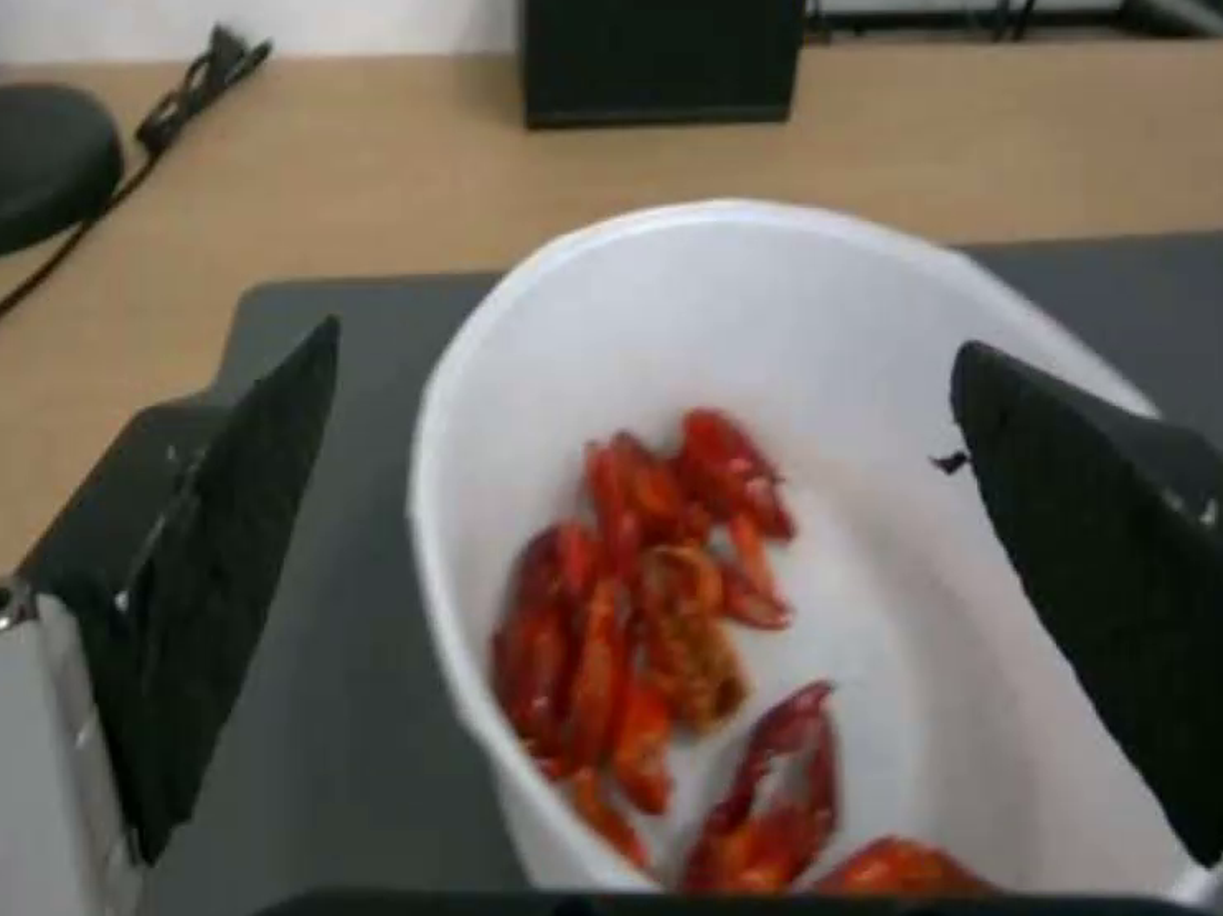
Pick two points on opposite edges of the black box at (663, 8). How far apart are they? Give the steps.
Real span ≈ 20.3 cm
Endpoints: (519, 12), (805, 5)
Span in the image = sqrt((805 - 519)^2 + (12 - 5)^2) = 286 px
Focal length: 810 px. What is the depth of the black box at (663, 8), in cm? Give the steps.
Distance = focal length * real span / span in the image = 810 * 20.3 / 286 = 57.5 cm
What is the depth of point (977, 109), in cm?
62.5
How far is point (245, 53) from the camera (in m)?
0.643
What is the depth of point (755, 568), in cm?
30.5
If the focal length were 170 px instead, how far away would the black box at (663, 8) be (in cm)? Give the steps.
Distance = focal length * real span / span in the image = 170 * 20.3 / 286 = 12.1 cm
